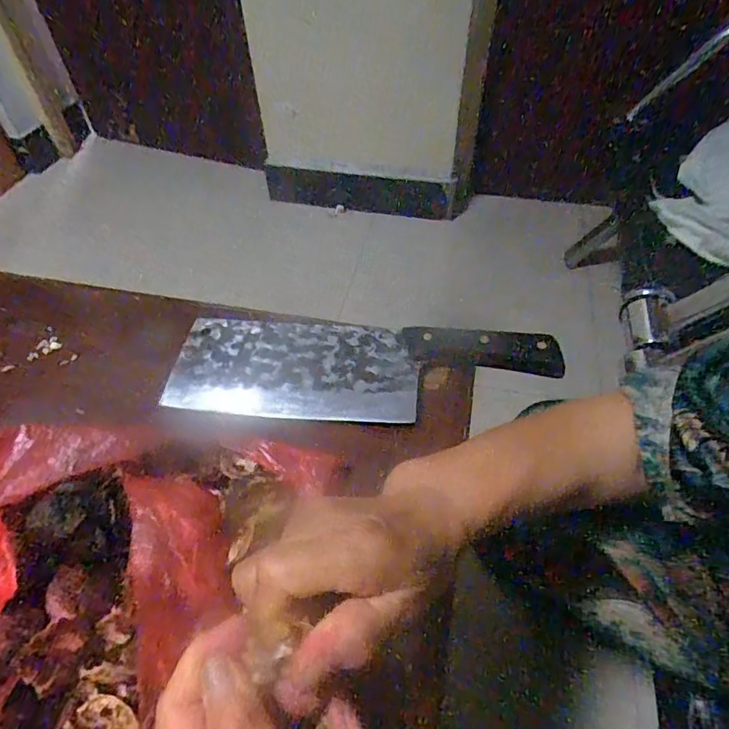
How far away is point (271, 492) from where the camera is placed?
0.986 ft

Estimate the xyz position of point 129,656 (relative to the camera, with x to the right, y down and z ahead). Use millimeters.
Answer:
(-123, 153, 253)

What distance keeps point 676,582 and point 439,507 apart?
0.233m

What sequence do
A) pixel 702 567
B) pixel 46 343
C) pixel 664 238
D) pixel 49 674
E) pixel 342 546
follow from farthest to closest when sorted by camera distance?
pixel 664 238 > pixel 46 343 > pixel 702 567 > pixel 49 674 > pixel 342 546

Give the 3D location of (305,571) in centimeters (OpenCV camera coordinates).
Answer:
(-2.4, 8.5, 19.9)

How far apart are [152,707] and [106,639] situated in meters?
0.043

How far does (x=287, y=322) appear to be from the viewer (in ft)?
1.373

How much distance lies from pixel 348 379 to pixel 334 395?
0.68 inches

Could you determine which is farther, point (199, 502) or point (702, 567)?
point (702, 567)

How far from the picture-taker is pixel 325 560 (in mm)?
200

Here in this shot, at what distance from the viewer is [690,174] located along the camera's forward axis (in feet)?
2.724

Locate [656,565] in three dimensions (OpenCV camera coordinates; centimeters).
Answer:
(22.1, 15.2, 36.7)

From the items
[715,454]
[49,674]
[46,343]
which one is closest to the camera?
[49,674]

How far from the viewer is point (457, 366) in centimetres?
38.7

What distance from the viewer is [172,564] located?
261 mm

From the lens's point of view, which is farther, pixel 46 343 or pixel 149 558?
pixel 46 343

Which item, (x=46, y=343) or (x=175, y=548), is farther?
(x=46, y=343)

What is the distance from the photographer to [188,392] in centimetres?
38.1

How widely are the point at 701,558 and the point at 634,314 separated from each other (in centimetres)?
40.5

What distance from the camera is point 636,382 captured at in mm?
328

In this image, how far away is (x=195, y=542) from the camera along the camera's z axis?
27.5 cm

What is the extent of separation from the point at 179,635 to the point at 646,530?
1.075 feet

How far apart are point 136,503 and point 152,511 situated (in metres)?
0.011
